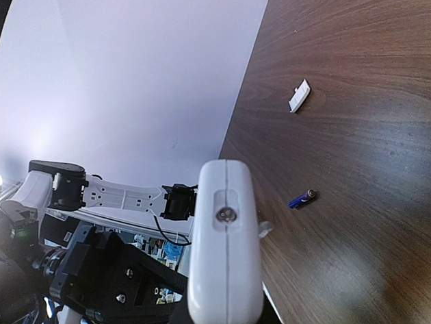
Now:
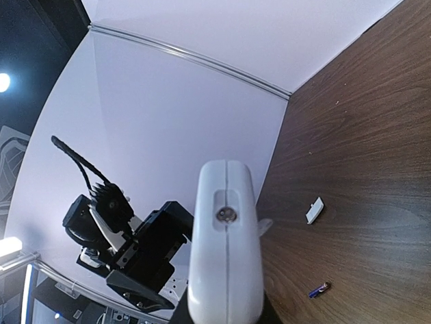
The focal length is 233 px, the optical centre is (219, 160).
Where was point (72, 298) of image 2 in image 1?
[61, 221]
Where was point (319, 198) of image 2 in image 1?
[304, 81]
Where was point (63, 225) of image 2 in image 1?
moved
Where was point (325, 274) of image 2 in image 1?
[310, 178]
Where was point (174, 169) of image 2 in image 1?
[144, 63]
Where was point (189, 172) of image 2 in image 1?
[162, 64]
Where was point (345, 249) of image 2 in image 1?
[336, 147]
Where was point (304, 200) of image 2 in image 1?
[287, 85]
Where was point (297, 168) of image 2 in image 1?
[281, 49]
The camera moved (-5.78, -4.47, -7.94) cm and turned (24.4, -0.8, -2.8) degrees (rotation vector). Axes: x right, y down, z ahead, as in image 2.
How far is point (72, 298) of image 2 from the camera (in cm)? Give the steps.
Same point in image 1: (61, 221)
Lens distortion: too large to triangulate
Depth by eye: about 71.8 cm
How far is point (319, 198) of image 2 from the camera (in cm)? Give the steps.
Same point in image 1: (304, 81)
Lens distortion: too large to triangulate
Depth by eye: about 42.7 cm
